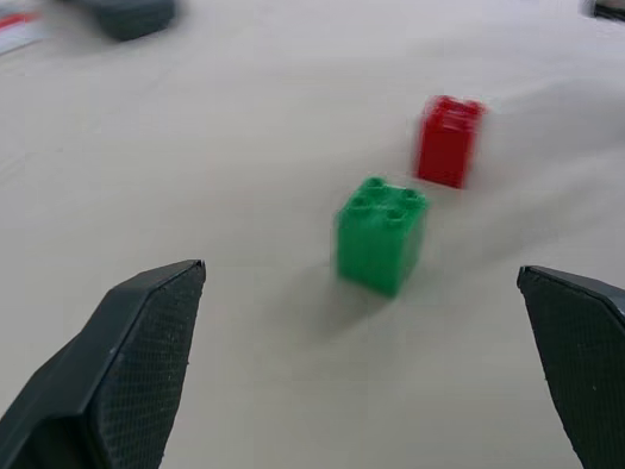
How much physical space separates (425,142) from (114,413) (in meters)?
0.237

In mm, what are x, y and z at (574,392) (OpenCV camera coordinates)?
(45, 27, 78)

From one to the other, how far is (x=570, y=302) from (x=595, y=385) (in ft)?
0.050

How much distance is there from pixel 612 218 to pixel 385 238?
0.141m

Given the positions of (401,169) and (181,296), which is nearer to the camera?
(181,296)

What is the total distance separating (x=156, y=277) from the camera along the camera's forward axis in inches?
3.34

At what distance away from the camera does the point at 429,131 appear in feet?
0.860

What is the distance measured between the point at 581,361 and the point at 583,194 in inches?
8.67

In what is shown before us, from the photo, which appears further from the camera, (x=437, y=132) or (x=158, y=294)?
(x=437, y=132)

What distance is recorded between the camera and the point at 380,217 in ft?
0.654

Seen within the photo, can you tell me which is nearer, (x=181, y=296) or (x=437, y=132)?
(x=181, y=296)

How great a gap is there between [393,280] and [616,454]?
14.0 cm

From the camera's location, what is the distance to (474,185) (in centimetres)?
27.3

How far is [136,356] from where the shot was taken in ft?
0.220

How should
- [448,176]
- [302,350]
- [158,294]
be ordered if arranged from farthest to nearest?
[448,176], [302,350], [158,294]

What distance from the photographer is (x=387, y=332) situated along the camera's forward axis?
0.645 feet

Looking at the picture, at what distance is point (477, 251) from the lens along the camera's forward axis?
230mm

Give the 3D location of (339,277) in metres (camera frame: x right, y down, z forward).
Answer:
(0.013, 0.021, 0.221)

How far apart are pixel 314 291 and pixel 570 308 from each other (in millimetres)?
143

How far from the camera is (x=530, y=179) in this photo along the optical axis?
0.901 ft

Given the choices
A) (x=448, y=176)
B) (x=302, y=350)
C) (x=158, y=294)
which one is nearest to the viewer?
(x=158, y=294)

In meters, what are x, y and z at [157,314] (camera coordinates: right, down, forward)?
(-0.025, 0.013, 0.076)

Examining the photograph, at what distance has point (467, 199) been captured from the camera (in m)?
0.263
